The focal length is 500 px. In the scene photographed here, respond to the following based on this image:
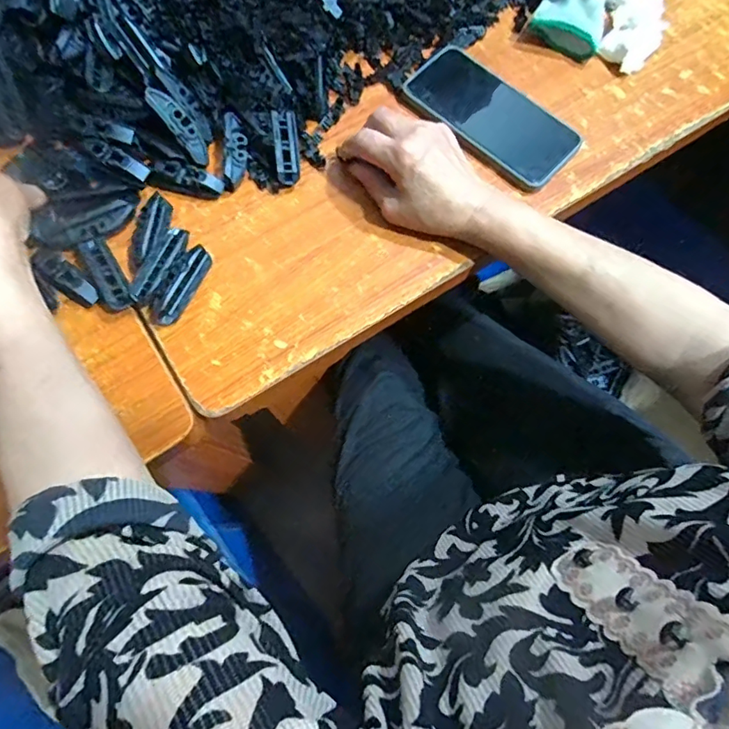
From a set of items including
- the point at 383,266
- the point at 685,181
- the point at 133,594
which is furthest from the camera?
the point at 685,181

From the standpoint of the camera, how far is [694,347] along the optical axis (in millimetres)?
347

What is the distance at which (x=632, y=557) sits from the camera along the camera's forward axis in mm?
268

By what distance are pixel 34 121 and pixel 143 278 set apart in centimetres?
19.5

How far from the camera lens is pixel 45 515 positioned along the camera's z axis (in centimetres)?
26.0

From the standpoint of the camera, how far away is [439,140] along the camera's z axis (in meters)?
0.404

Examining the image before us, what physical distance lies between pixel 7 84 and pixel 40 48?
4.1 centimetres

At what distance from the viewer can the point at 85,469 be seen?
0.276 metres

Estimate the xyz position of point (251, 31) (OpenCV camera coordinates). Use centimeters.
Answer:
(-10.1, -29.8, 44.5)

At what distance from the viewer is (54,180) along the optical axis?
16.85 inches

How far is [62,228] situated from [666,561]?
0.490 meters

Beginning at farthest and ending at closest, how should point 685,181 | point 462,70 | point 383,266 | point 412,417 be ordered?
point 685,181 > point 412,417 > point 462,70 > point 383,266

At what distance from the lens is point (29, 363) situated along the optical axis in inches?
11.72

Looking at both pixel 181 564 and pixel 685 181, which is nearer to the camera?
pixel 181 564

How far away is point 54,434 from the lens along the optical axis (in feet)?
0.921

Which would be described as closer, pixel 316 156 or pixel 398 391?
pixel 316 156

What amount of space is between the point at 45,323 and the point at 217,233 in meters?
0.164

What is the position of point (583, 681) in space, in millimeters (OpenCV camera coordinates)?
(95, 137, 218)

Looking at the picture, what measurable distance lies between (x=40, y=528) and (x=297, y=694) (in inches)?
5.90

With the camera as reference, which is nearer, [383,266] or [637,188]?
[383,266]

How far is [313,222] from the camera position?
0.443 m

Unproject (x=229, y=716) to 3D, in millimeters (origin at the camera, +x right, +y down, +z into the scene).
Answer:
(-49, 129, 187)

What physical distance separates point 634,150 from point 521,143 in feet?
0.381
